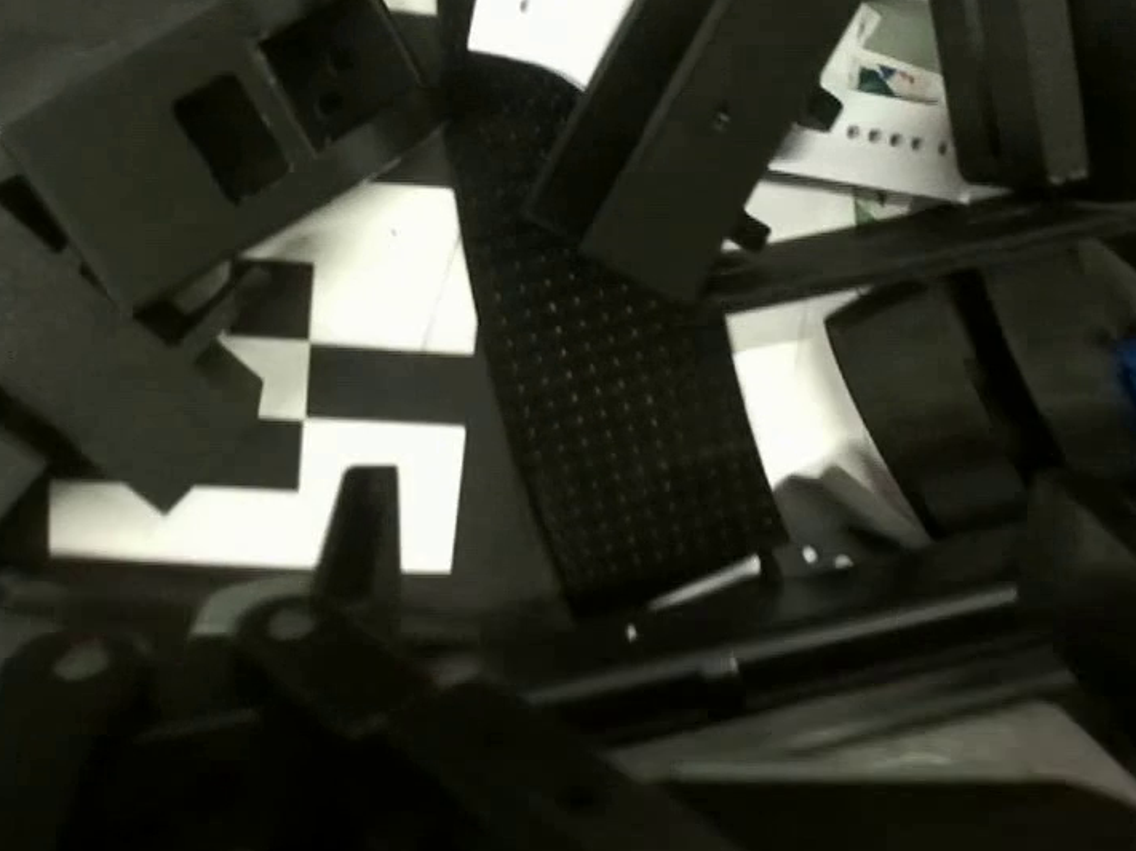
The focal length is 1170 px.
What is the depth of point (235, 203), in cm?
24.0
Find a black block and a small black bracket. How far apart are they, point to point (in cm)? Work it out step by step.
Black block: at (267, 104), depth ≈ 23.5 cm
Small black bracket: at (700, 96), depth ≈ 24.8 cm
Offset in the image plane ≈ 8.9 cm
Depth offset = 24.8 - 23.5 = 1.3 cm
Total distance = sqrt(offset in the image plane^2 + depth offset^2) = sqrt(8.9^2 + 1.3^2) = 9.0 cm
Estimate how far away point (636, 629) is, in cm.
30.5
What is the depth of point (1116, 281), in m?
0.32
